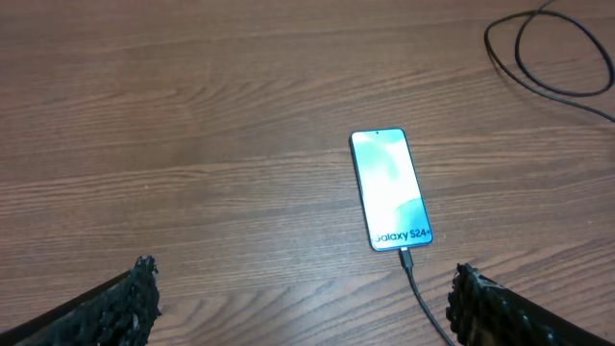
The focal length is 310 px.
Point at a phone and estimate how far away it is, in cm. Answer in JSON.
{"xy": [391, 197], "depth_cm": 38.6}
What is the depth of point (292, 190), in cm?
38.9
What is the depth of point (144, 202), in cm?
37.3
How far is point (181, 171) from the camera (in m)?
0.39
